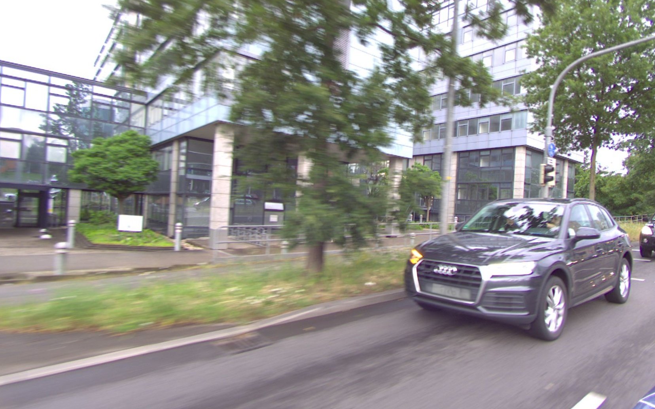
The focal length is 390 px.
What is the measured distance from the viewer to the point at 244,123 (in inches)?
266

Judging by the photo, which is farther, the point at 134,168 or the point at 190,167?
the point at 190,167

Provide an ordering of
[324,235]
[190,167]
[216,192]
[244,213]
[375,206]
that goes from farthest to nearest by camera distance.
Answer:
[190,167] → [244,213] → [216,192] → [375,206] → [324,235]

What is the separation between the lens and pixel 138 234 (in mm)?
21002

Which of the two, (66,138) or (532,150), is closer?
(66,138)

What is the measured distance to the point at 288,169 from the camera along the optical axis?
25.6 ft

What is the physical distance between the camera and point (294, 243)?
260 inches

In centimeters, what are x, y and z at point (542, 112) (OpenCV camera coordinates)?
(948, -391, 1707)

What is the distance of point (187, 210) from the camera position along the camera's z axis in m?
24.6

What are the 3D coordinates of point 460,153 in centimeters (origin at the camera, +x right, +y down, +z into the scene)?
(1476, -550, 4317)

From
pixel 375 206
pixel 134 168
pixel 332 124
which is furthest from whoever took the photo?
pixel 134 168

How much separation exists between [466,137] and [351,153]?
38550mm

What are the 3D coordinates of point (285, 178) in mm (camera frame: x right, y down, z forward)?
(-828, -502, 7876)

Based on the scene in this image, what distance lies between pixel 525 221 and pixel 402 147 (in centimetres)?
1974

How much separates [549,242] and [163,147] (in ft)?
91.7

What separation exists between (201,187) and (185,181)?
3.35 feet

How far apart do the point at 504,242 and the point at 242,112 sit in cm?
436

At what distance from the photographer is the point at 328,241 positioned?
255 inches

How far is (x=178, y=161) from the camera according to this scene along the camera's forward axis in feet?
83.1

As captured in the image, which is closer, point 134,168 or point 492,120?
point 134,168

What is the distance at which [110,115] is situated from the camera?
97.1 feet

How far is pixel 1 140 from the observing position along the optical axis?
2600 centimetres

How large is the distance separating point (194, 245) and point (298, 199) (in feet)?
56.1
